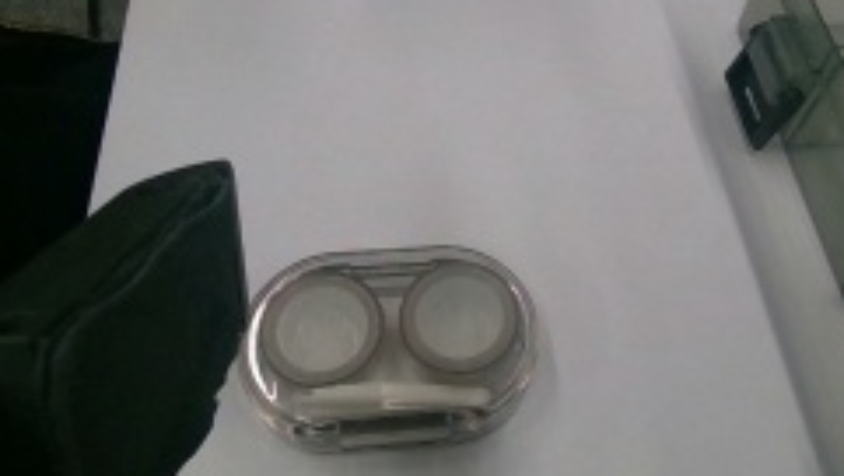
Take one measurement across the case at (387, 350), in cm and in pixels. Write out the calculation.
True size ~ 4.2 cm
Edge pixels: (381, 249), (393, 444)
Size in the image = sqrt((393 - 381)**2 + (444 - 249)**2) = 195 px
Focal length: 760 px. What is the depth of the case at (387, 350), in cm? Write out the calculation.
Depth = focal length * true size / size in the image = 760 * 4.2 / 195 = 16.4 cm
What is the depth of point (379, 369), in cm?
16.2
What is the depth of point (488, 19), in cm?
24.1
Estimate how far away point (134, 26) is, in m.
0.229
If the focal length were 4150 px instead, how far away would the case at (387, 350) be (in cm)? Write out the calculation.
Depth = focal length * true size / size in the image = 4150 * 4.2 / 195 = 89.4 cm
